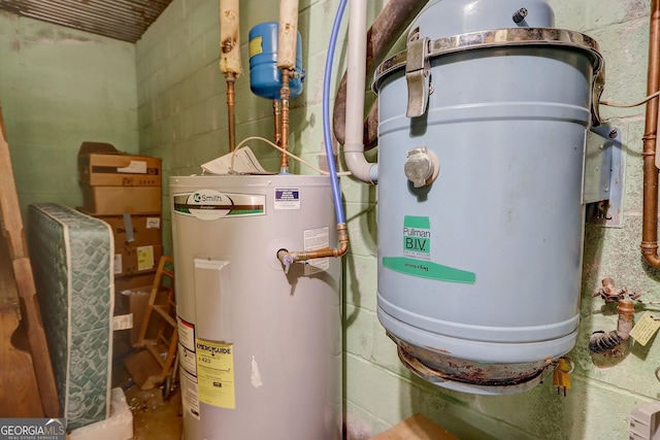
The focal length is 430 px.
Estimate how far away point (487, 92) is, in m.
0.73
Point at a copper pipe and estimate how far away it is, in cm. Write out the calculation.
Position in the image: (285, 120)
Endpoints: (284, 172), (285, 69)
Apparent size = sqrt((285 - 284)**2 + (172 - 69)**2) = 103 px
True size ~ 31.3 cm
Distance from the camera = focal length * true size / apparent size = 430 * 31.3 / 103 = 130.7 cm
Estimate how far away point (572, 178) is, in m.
0.75
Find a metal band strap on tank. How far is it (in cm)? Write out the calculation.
Position in the image: (508, 40)
Endpoints: (385, 61), (601, 57)
Apparent size = sqrt((601 - 385)**2 + (61 - 57)**2) = 216 px
True size ~ 36.4 cm
Distance from the camera = focal length * true size / apparent size = 430 * 36.4 / 216 = 72.5 cm
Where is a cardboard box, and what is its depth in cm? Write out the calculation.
Position in the image: (117, 167)
Endpoints: (78, 161), (160, 174)
Apparent size = sqrt((160 - 78)**2 + (174 - 161)**2) = 83 px
True size ~ 45.7 cm
Distance from the camera = focal length * true size / apparent size = 430 * 45.7 / 83 = 236.8 cm
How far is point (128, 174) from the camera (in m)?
2.40
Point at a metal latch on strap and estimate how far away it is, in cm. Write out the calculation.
Position in the image: (418, 76)
Endpoints: (416, 116), (419, 39)
Apparent size = sqrt((419 - 416)**2 + (116 - 39)**2) = 77 px
True size ~ 13.8 cm
Distance from the camera = focal length * true size / apparent size = 430 * 13.8 / 77 = 77.1 cm
